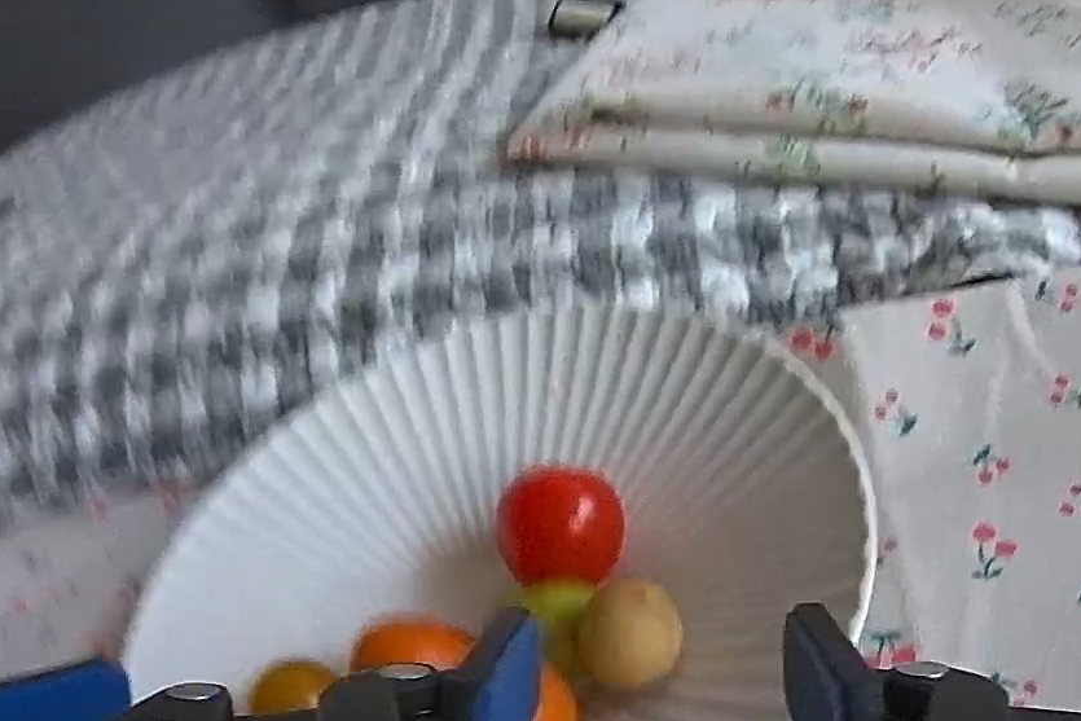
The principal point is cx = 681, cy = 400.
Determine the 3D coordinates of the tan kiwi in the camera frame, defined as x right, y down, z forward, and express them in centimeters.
(-0.8, 5.6, 22.2)
